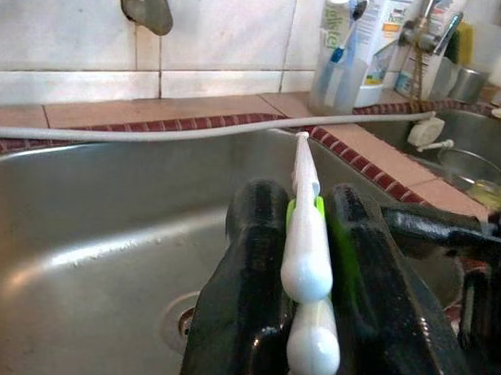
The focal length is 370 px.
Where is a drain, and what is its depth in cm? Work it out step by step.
Position in the image: (177, 317)
Edges: (170, 347), (183, 295)
Size in the image = √((183 − 170)² + (347 − 295)²) = 54 px
Real size ≈ 6.2 cm
Distance = focal length × real size / size in the image = 370 × 6.2 / 54 = 42.5 cm
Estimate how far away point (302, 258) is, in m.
0.062
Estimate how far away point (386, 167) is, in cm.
44.8
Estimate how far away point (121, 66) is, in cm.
44.6
